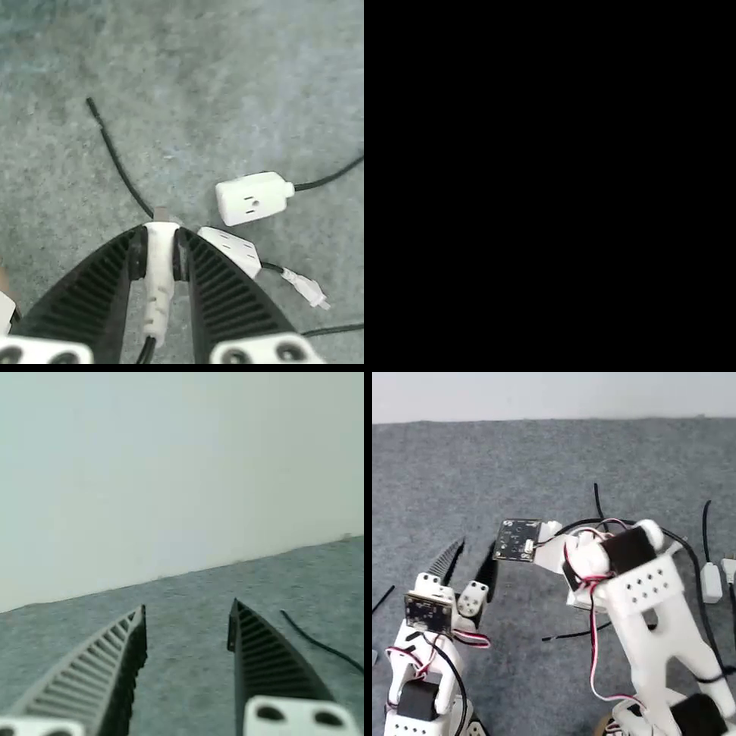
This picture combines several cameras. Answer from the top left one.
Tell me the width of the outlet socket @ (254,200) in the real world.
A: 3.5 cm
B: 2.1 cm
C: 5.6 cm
A

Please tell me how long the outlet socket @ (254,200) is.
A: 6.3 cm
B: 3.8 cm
A

